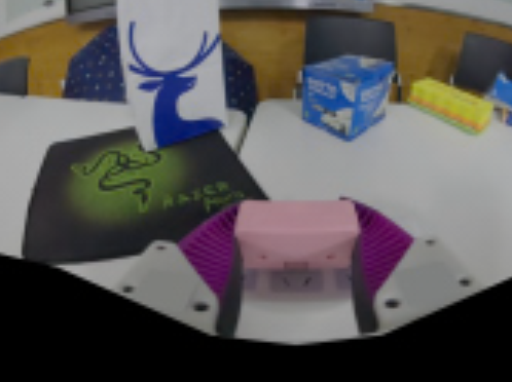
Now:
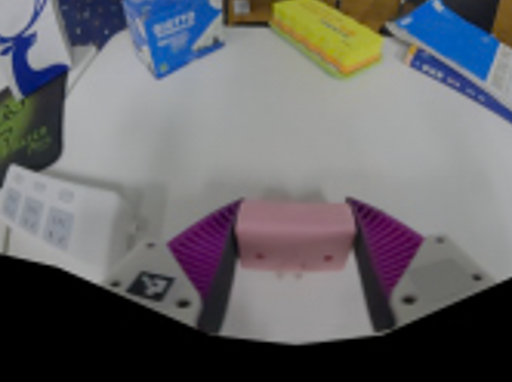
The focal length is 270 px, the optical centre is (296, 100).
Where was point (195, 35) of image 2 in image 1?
[376, 105]
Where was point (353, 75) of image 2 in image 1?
[481, 132]
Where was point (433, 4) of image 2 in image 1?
[500, 78]
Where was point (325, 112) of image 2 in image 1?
[480, 155]
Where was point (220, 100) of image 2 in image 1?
[413, 153]
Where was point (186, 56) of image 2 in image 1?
[368, 123]
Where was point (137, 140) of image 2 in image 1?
[366, 186]
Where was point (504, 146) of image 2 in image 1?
out of view
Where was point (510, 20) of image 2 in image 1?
out of view
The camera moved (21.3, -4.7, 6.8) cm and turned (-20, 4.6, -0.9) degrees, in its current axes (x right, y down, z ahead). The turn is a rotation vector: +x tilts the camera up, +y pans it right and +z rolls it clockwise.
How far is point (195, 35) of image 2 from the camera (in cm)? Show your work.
Match in image 1: (376, 105)
Lens distortion: too large to triangulate
Estimated depth ≈ 31.0 cm
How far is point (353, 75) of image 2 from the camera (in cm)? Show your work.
Match in image 1: (481, 132)
Lens distortion: too large to triangulate
Estimated depth ≈ 33.5 cm
